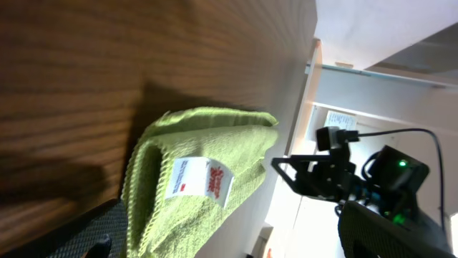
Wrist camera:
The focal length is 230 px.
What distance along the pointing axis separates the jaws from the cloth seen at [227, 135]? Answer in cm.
Close to 8.8 centimeters.
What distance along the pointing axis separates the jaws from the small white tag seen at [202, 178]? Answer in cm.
Close to 4.0 centimeters.
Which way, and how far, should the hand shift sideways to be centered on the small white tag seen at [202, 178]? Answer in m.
0.016 meters left, roughly.
